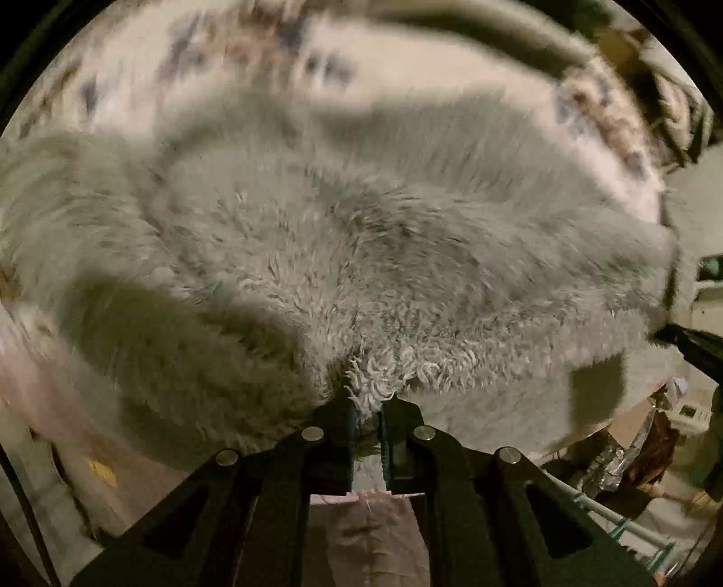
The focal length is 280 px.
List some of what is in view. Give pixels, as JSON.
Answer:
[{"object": "cardboard box", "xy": [633, 423]}, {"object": "floral blanket", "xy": [226, 68]}]

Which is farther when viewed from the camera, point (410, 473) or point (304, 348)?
point (304, 348)

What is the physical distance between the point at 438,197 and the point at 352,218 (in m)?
0.035

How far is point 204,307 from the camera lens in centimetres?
9.3

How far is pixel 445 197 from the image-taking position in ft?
0.330

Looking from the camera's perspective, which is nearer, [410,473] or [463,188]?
[410,473]

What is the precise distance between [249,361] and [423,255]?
7.6 cm

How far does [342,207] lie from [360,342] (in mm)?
50

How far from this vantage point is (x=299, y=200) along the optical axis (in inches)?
3.72

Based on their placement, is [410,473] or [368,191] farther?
[368,191]

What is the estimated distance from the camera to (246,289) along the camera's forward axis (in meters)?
0.094

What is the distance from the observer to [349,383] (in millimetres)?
100

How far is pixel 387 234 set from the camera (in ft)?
0.326

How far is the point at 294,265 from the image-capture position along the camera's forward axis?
0.317 feet

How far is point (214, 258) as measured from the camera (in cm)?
9.2

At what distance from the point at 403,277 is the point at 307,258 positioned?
36mm

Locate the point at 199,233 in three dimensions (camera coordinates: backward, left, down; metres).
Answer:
(-0.090, 0.063, -0.030)

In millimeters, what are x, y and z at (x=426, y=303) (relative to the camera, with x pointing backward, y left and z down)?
(-105, -24, -3)
